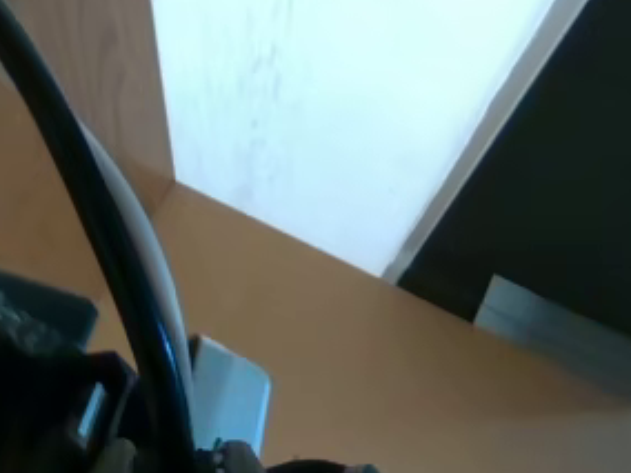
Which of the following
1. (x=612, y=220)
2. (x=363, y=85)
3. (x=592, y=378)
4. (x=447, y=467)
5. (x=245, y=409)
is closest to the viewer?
(x=245, y=409)

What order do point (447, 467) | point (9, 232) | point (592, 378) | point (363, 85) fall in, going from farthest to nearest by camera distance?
point (592, 378), point (447, 467), point (363, 85), point (9, 232)

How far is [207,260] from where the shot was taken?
3.620 ft

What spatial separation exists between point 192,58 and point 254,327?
0.421 metres

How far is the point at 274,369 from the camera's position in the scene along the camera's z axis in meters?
1.051

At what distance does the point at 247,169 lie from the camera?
102.4 centimetres

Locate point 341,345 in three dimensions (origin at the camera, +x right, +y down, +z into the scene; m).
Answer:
(0.031, 0.158, 1.076)

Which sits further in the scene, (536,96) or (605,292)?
(605,292)

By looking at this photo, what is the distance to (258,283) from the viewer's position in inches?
43.23

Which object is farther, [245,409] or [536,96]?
[536,96]

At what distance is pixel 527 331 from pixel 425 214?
0.286 meters

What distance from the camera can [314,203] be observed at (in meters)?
1.040

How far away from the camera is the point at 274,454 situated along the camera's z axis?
39.53 inches

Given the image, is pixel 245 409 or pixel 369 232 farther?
pixel 369 232

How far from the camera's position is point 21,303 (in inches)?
8.47

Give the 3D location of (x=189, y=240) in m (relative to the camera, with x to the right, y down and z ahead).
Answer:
(-0.198, 0.007, 1.113)

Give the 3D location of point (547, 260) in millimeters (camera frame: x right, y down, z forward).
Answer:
(303, 32, 1042)

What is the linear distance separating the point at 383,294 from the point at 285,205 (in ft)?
0.644

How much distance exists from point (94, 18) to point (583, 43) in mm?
445

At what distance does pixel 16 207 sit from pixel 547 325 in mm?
783

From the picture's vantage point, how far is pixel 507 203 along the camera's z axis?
955 millimetres

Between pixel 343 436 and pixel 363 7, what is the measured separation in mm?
604

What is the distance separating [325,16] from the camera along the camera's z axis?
27.07 inches
